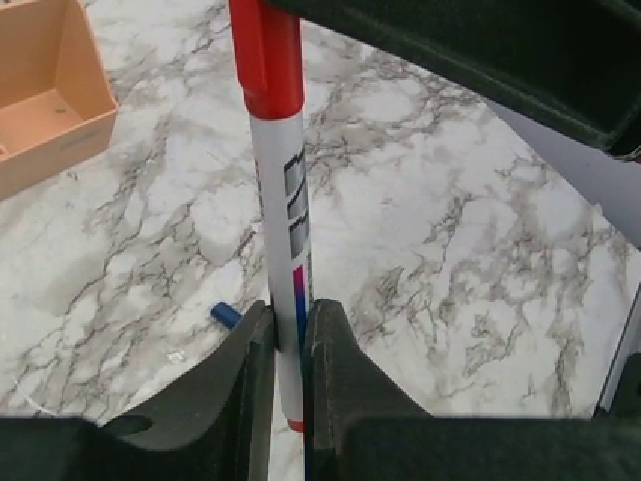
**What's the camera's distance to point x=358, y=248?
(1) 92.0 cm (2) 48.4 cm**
2

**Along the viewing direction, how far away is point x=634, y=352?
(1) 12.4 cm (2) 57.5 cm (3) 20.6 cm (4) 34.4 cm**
2

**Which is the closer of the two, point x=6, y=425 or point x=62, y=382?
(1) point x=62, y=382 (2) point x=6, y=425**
2

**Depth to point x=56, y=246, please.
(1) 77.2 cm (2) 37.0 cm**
2

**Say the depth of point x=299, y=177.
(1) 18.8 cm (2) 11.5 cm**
2

